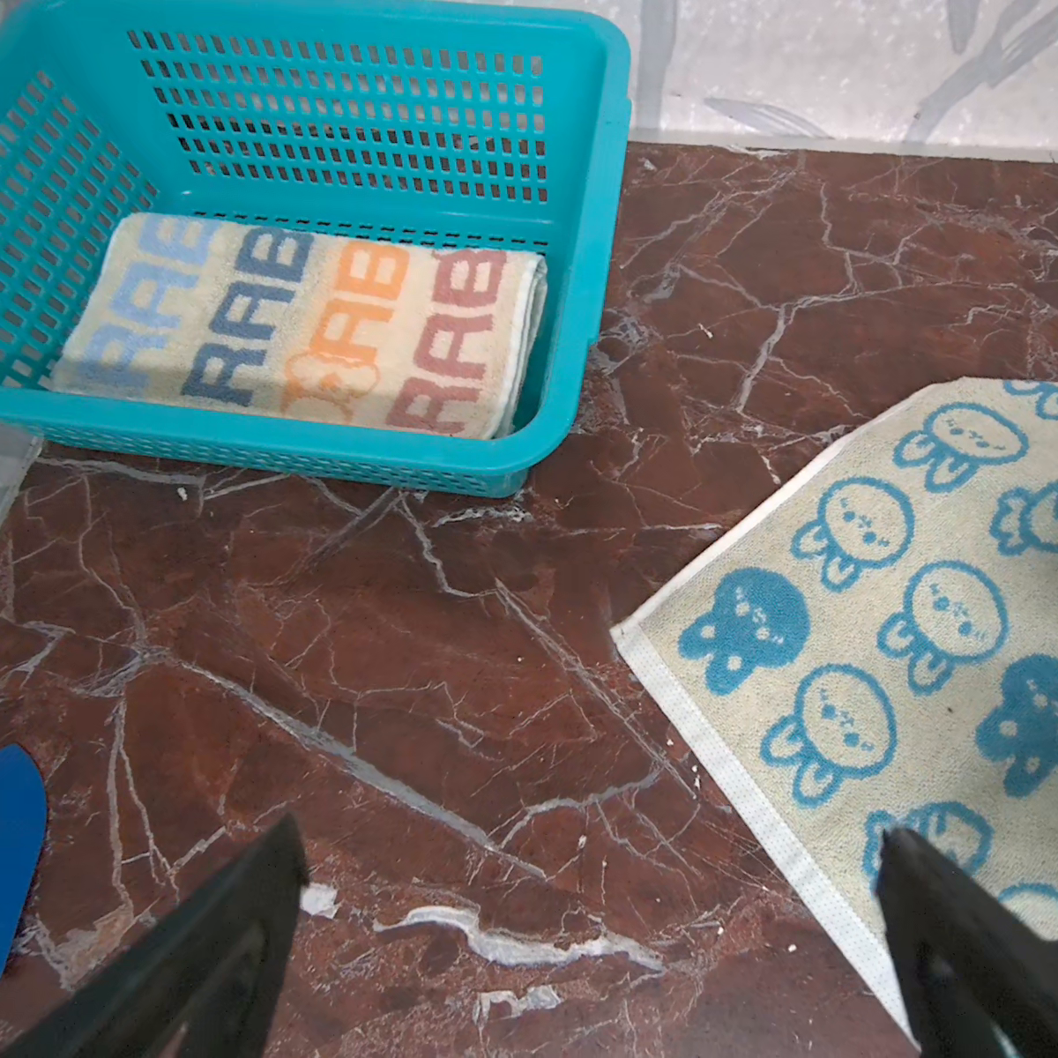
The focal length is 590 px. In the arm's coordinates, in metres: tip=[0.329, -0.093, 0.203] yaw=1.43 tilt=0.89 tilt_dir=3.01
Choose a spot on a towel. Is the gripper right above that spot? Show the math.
Towel: at (233, 317)
Spot straight below the gripper: (583, 832)
Gap right in the picture ≈ -0.199 m
Gap up in the picture ≈ 0.250 m
Picture right, in the arm's axes = (cos(yaw), sin(yaw)) = (cos(1.43), sin(1.43)) = (0.140, 0.990)
Picture up, in the arm's axes = (-sin(yaw), cos(yaw)) = (-0.990, 0.140)
Move = gap right × picture right + gap up × picture up = -0.199 × (0.140, 0.990) + 0.250 × (-0.990, 0.140) = (-0.275, -0.162) m
Target = tip + move = (0.329, -0.093) + (-0.275, -0.162) = (0.054, -0.255) m
Length of the move = √((-0.275)² + (-0.162)²) = 0.319 m
Lined up (within 0.02 m)? 0.319 ≥ 0.02, so no
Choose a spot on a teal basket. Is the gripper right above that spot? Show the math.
Teal basket: at (404, 122)
Spot straight below the gripper: (583, 832)
Gap right in the picture ≈ -0.109 m
Gap up in the picture ≈ 0.371 m
Picture right, in the arm's axes = (cos(yaw), sin(yaw)) = (cos(1.43), sin(1.43)) = (0.140, 0.990)
Picture up, in the arm's axes = (-sin(yaw), cos(yaw)) = (-0.990, 0.140)
Move = gap right × picture right + gap up × picture up = -0.109 × (0.140, 0.990) + 0.371 × (-0.990, 0.140) = (-0.383, -0.056) m
Target = tip + move = (0.329, -0.093) + (-0.383, -0.056) = (-0.054, -0.149) m
Length of the move = √((-0.383)² + (-0.056)²) = 0.387 m
Lined up (within 0.02 m)? 0.387 ≥ 0.02, so no
